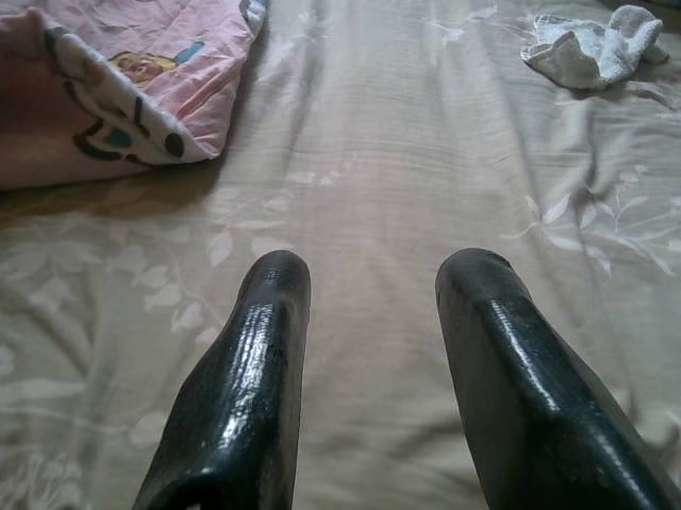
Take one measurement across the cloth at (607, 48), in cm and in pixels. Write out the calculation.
True size ≈ 16.4 cm
Edge pixels: (522, 58), (655, 43)
Size in pixels = √((655 - 522)² + (58 - 43)²) = 134 px
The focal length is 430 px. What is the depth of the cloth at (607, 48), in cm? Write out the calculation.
Distance = focal length · true size / size in pixels = 430 · 16.4 / 134 = 52.6 cm
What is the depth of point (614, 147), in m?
0.447
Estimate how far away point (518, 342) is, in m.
0.066
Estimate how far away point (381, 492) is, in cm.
24.3
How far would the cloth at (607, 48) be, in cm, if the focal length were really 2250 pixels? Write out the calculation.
Distance = focal length · true size / size in pixels = 2250 · 16.4 / 134 = 275.4 cm
